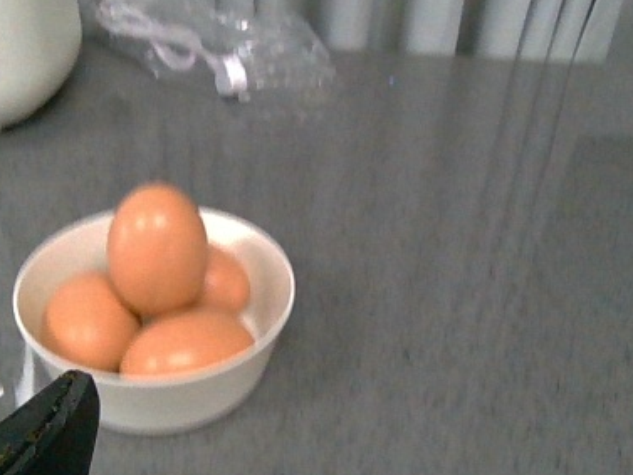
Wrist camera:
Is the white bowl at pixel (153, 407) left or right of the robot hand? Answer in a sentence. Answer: I'd say left.
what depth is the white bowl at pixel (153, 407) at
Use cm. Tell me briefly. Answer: 25.5 cm, roughly.
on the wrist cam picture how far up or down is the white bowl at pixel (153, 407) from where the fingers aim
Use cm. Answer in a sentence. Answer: Go 11.4 cm down.
